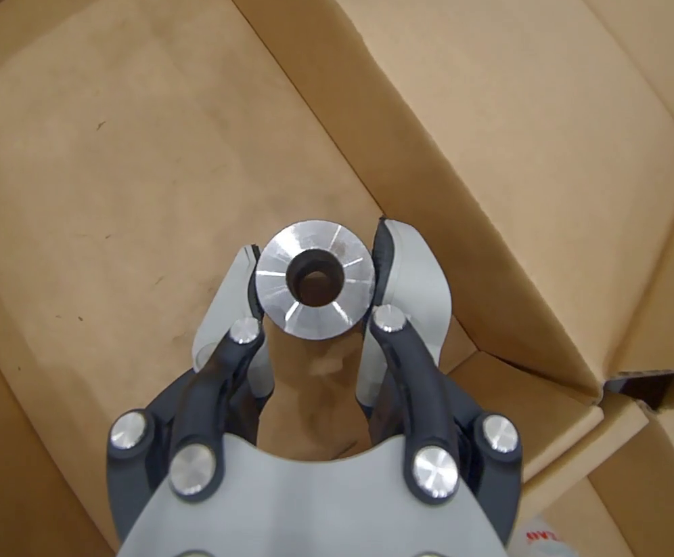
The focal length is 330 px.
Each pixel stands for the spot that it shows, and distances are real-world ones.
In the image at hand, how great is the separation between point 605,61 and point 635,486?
0.211m

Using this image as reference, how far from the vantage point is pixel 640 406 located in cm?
9.4

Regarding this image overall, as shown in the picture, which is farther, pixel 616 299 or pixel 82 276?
pixel 82 276

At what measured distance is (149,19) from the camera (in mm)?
149

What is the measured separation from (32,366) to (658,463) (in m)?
0.264

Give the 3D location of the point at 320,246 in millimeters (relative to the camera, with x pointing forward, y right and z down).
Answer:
(105, -6, -10)

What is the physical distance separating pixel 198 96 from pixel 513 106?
14.3 centimetres

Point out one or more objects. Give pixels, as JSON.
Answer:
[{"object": "round silver metal bushing", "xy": [315, 312]}]

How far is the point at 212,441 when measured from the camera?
2.50 inches

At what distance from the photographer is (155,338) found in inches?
6.06

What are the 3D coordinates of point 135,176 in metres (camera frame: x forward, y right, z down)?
(0.152, -0.101, -0.050)

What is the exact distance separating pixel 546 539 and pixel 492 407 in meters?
0.053

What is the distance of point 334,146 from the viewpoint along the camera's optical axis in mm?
155

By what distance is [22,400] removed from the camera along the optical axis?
0.150m

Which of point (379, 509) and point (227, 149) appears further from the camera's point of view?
point (227, 149)

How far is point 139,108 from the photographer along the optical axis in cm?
15.1

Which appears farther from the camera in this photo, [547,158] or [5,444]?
[5,444]

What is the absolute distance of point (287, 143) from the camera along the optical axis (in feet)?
0.505
